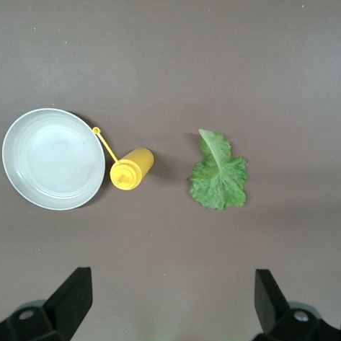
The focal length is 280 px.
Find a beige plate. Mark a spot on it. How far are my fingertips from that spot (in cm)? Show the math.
Where the fingertips would meet: pixel (176, 275), depth ≈ 16.4 cm
Beige plate: pixel (53, 159), depth ≈ 55.0 cm
Forward = object depth - fingertip depth = 55.0 - 16.4 = 38.6 cm
Right of the fingertips ≈ -26.9 cm
Down from the fingertips ≈ -9.0 cm
Straight-line distance = sqrt(forward^2 + right^2 + down^2) = sqrt(38.6^2 + (-26.9)^2 + (-9.0)^2) = 47.9 cm
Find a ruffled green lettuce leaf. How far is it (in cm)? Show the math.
Position in the image: (219, 176)
Opposite edges: (214, 209), (227, 140)
Apparent size = sqrt((227 - 214)^2 + (209 - 140)^2) = 70 px
Actual size ≈ 14.2 cm
Depth = focal length * actual size / apparent size = 280 * 14.2 / 70 = 56.8 cm
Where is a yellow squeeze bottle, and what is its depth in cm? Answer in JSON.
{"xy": [131, 169], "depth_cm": 40.8}
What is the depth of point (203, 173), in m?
0.55
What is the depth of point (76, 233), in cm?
58.9
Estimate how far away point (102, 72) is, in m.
0.52
